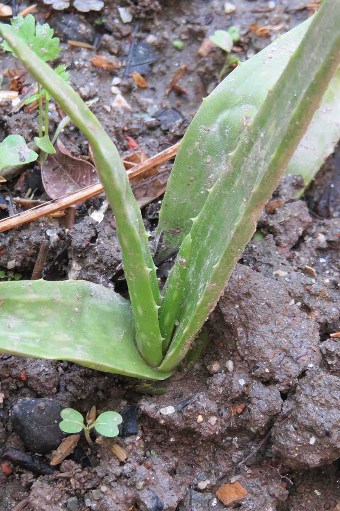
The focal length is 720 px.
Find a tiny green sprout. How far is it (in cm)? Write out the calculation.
Location: (99, 424)
Opposite edges: (59, 422), (120, 423)
Apparent size = sqrt((120 - 59)**2 + (423 - 422)**2) = 61 px
Actual size ~ 1.9 cm
Distance = focal length * actual size / apparent size = 720 * 1.9 / 61 = 22.4 cm
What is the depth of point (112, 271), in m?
0.262
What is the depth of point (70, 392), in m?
0.243
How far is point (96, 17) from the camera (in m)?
0.336
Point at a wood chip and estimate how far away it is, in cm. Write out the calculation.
Location: (64, 449)
Opposite edges: (51, 464), (77, 434)
Apparent size = sqrt((77 - 51)**2 + (464 - 434)**2) = 40 px
Actual size ~ 1.3 cm
Distance = focal length * actual size / apparent size = 720 * 1.3 / 40 = 23.4 cm
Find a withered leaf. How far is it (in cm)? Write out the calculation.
Location: (66, 173)
Opposite edges: (41, 172), (97, 174)
Apparent size = sqrt((97 - 41)**2 + (174 - 172)**2) = 56 px
Actual size ~ 2.2 cm
Distance = focal length * actual size / apparent size = 720 * 2.2 / 56 = 28.3 cm
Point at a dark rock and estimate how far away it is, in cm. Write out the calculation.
Location: (38, 423)
Opposite edges: (25, 397), (51, 451)
Apparent size = sqrt((51 - 25)**2 + (451 - 397)**2) = 60 px
Actual size ~ 1.9 cm
Distance = focal length * actual size / apparent size = 720 * 1.9 / 60 = 22.8 cm
